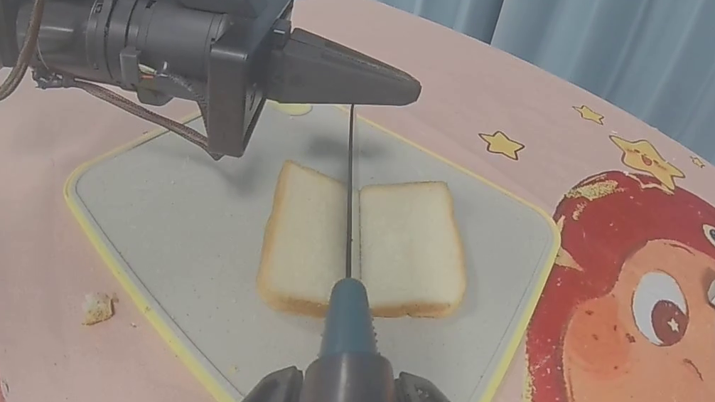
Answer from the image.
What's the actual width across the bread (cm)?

I'd say 5.2 centimetres.

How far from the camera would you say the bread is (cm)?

Looks like 17.7 centimetres.

